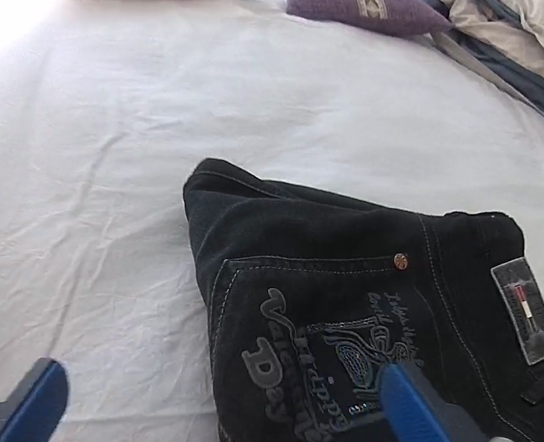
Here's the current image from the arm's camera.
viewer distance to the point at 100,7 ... 23.4 inches
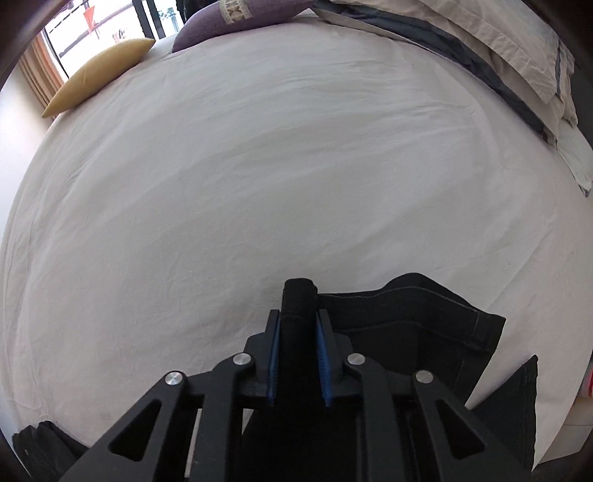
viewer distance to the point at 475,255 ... 7.7 inches
